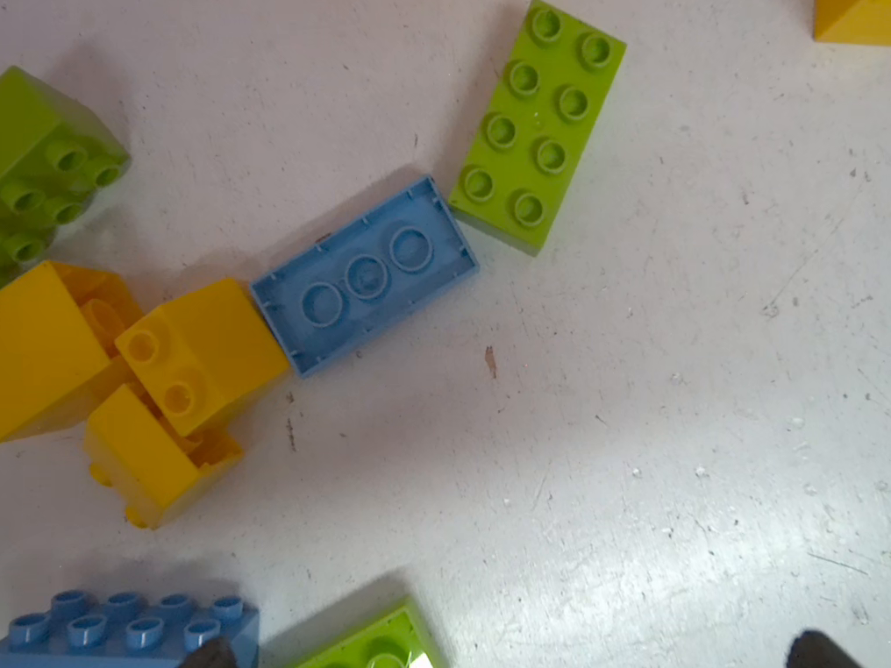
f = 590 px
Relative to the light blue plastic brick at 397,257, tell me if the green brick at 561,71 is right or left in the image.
right
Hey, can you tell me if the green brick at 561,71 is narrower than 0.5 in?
nope
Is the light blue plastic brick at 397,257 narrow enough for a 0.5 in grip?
nope
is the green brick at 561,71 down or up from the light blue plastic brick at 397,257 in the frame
up
